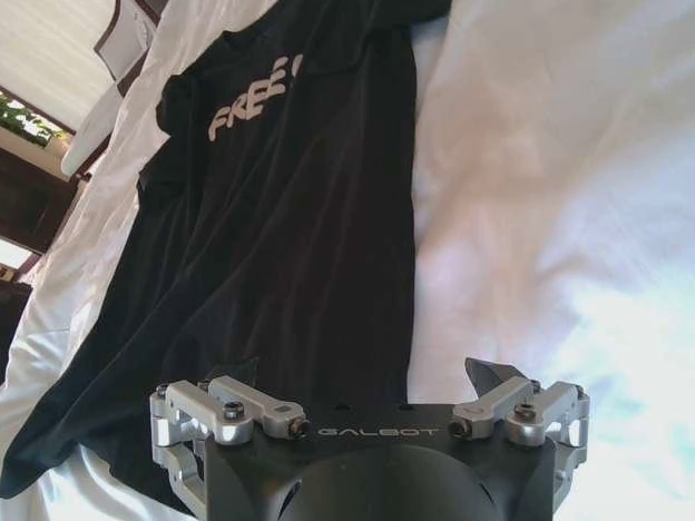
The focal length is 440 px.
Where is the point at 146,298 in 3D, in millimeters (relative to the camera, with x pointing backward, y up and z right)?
(-483, -43, -225)

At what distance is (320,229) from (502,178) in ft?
0.440

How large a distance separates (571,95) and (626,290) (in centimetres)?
11.6

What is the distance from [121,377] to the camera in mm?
397

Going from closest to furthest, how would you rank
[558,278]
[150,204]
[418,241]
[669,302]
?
[669,302] < [558,278] < [418,241] < [150,204]

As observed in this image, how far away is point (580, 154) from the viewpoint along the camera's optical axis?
0.751ft

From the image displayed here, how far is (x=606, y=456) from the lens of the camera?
0.198 meters

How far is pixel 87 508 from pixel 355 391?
11.51 inches

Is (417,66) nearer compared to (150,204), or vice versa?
(417,66)

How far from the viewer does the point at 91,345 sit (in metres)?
0.481

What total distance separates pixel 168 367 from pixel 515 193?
315 mm

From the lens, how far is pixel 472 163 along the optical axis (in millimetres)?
280

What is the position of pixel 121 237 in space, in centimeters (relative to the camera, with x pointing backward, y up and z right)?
(-63.2, 3.3, -33.0)

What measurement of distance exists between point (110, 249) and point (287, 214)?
1.330 ft

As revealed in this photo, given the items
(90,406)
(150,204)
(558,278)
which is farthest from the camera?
(150,204)

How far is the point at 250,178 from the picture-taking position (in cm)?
43.9

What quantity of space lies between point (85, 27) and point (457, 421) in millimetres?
4300

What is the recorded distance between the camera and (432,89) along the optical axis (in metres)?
0.336

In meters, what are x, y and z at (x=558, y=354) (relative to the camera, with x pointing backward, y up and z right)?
(-0.209, -0.045, 0.101)

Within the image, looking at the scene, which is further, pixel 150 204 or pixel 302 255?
pixel 150 204

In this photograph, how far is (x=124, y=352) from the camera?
399 mm

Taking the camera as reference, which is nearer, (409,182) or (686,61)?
(686,61)

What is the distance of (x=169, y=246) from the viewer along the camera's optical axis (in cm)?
50.2
